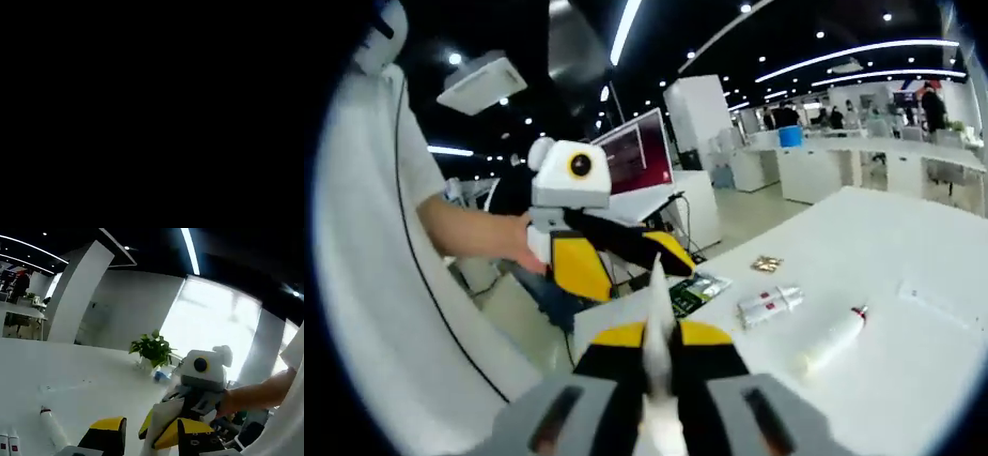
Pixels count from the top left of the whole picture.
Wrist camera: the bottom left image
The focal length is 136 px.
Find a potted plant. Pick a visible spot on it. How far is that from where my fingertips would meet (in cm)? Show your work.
Where the fingertips would meet: pixel (150, 410), depth ≈ 12.4 cm
Potted plant: pixel (154, 348), depth ≈ 113.0 cm
Ahead = object depth − fingertip depth = 113.0 − 12.4 = 100.6 cm
Right of the fingertips ≈ 1.0 cm
Down from the fingertips ≈ -13.2 cm
Straight-line distance = √(ahead² + right² + down²) = √(100.6² + 1.0² + (-13.2)²) = 101.5 cm
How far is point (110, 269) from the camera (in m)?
3.096
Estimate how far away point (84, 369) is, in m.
0.705
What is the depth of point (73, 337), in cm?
253.2
